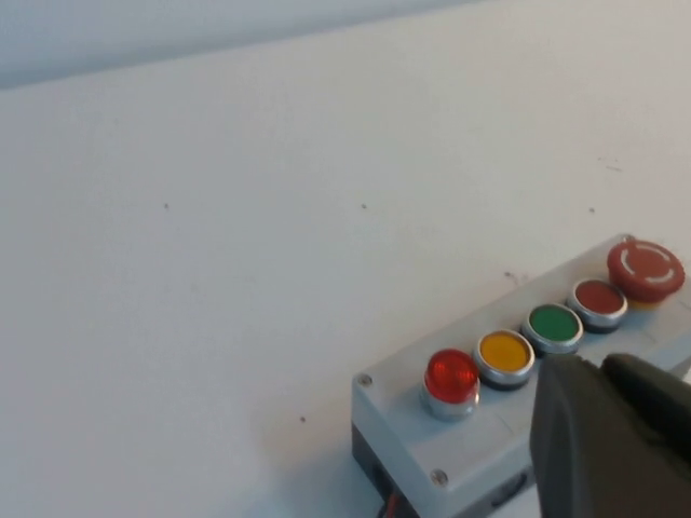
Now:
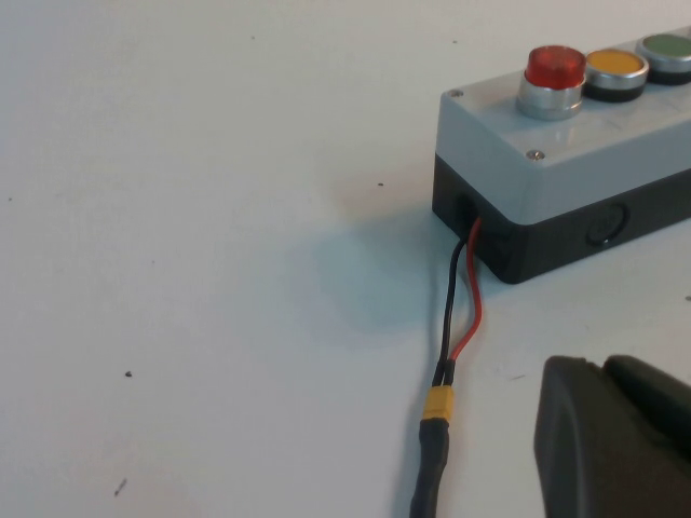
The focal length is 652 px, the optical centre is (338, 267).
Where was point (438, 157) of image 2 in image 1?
[354, 424]
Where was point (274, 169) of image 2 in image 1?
[197, 405]
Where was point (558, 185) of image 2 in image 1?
[462, 493]
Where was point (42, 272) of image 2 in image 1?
out of view
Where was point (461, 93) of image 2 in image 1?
[369, 379]
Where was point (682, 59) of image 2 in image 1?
[565, 344]
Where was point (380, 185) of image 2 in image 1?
[302, 420]
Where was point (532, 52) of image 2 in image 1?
[431, 360]
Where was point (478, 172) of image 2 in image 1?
[390, 462]
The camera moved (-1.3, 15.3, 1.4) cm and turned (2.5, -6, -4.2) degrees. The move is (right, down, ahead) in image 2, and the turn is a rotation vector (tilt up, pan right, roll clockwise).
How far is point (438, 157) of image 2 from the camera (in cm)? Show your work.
Match in image 1: (354, 424)
Lens distortion: small
Corrected for the turn = (354, 424) rotated by (-2.5, 6, 4.2) degrees = (410, 459)
Shift in y = 459 − 157 = 302 px
Pixels from centre = 459 − 267 = 192 px
Depth = (focal length × move down − pixels from centre × move ahead) / shift = (652 × 15.3 − 192 × 1.4) / 302 = (9975.6 − 268.8) / 302 = 9706.8 / 302 = 32.1 cm
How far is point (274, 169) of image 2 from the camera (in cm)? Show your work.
Match in image 1: (197, 405)
Lens distortion: small
Corrected for the turn = (197, 405) rotated by (-2.5, 6, 4.2) degrees = (255, 424)
Shift in y = 424 − 169 = 255 px
Pixels from centre = 424 − 267 = 157 px
Depth = (focal length × move down − pixels from centre × move ahead) / shift = (652 × 15.3 − 157 × 1.4) / 255 = (9975.6 − 219.8) / 255 = 9755.8 / 255 = 38.3 cm
